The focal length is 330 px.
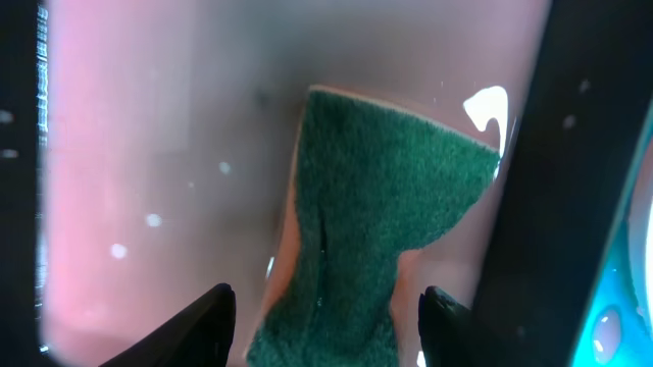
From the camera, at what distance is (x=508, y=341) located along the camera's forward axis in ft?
0.303

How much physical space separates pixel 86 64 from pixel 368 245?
0.398 ft

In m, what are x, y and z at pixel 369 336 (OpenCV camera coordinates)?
(0.012, 0.044, 0.096)

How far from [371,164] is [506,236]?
0.052 metres

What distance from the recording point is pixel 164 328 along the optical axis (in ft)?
0.219

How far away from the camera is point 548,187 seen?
88 mm

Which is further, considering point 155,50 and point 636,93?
point 155,50

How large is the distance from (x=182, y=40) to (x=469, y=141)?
100mm

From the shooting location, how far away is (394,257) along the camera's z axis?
0.090 metres

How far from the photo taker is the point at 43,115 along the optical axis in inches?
4.90

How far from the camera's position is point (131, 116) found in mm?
121

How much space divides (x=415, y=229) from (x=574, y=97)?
0.052 m

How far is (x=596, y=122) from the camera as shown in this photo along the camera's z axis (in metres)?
0.076

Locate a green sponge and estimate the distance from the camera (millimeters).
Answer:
(378, 224), 87 millimeters

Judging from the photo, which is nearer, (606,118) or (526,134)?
(606,118)

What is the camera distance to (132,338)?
0.447ft

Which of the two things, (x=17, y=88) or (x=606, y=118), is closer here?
(x=606, y=118)

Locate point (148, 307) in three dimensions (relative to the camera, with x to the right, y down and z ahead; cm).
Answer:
(-7.3, 5.0, 13.3)
